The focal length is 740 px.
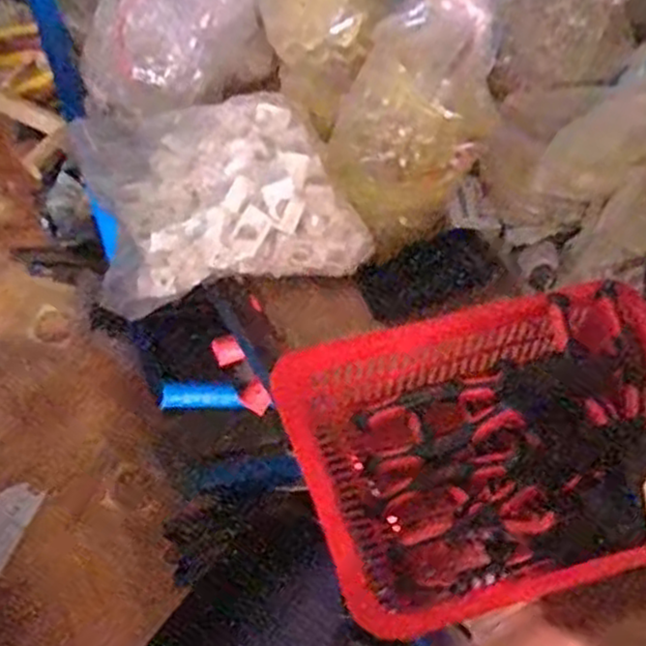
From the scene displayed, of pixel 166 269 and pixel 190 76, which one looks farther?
pixel 190 76

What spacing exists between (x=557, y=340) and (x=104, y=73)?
45.6 cm

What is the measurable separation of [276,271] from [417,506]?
218 millimetres

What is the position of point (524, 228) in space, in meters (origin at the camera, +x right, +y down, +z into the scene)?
(0.162, -0.069, 0.638)

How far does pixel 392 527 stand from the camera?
1.629 feet

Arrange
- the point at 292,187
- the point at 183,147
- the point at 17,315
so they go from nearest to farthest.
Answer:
the point at 292,187 → the point at 183,147 → the point at 17,315

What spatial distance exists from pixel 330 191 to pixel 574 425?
255 mm

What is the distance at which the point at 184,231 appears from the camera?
23.77 inches

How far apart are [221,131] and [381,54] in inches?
5.36

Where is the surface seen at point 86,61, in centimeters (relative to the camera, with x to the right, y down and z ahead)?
(-21.2, -22.4, 70.7)

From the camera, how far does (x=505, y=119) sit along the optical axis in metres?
0.668

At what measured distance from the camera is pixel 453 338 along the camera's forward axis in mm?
547

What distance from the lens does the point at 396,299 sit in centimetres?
68.0

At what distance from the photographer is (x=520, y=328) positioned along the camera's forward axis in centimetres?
56.5

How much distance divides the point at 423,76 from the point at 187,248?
21.5cm

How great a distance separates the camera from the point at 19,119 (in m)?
1.577

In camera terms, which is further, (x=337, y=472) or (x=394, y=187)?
(x=394, y=187)

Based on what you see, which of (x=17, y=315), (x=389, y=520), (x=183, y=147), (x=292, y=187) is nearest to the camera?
(x=389, y=520)

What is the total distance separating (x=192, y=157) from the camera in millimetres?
649

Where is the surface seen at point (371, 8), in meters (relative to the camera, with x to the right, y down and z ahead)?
(0.036, -0.238, 0.646)

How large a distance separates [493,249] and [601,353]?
0.506 ft

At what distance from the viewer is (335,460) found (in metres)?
0.522
